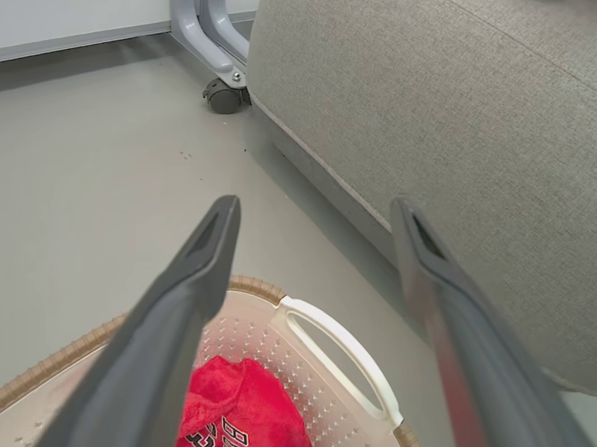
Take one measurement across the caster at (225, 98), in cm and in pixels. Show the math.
True size: about 6.5 cm
Endpoints: (204, 90), (240, 104)
Size in pixels = sqrt((240 - 204)^2 + (104 - 90)^2) = 39 px
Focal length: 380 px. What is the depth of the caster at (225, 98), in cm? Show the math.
Distance = focal length * true size / size in pixels = 380 * 6.5 / 39 = 63.3 cm
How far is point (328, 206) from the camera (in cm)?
56.9
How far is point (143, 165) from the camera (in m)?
0.54
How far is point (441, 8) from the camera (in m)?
0.32
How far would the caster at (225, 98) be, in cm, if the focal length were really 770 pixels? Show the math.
Distance = focal length * true size / size in pixels = 770 * 6.5 / 39 = 128.3 cm
